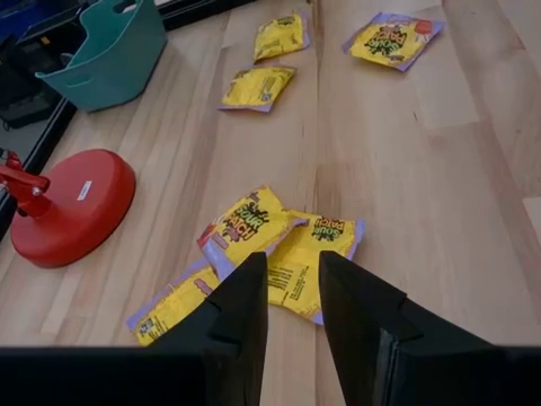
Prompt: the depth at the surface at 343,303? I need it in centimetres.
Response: Approximately 8.3 cm.

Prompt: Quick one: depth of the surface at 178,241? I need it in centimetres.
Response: Approximately 32.8 cm.

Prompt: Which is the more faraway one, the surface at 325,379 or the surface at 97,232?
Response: The surface at 97,232.

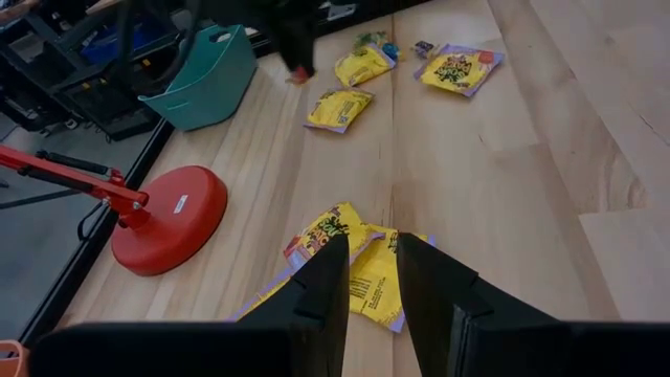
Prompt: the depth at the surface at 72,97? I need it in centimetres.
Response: Approximately 255.4 cm.

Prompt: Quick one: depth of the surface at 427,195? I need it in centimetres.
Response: Approximately 30.8 cm.

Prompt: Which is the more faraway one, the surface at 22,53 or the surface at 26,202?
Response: The surface at 22,53.

